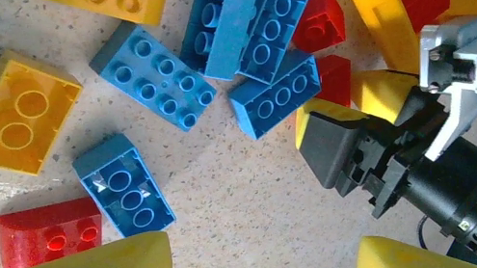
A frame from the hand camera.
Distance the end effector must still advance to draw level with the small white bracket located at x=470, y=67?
4.7in or so.

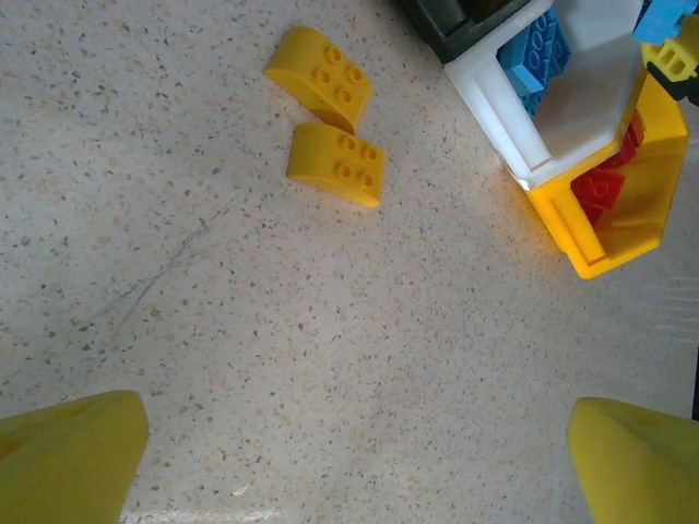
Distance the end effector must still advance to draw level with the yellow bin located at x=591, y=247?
10.7in or so.

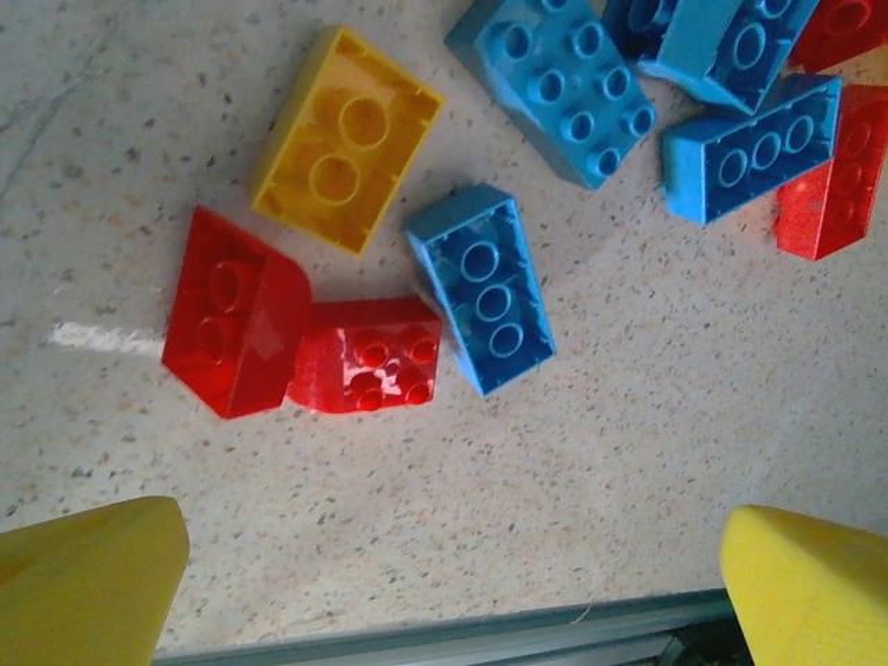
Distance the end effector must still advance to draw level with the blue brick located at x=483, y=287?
3.6in or so.

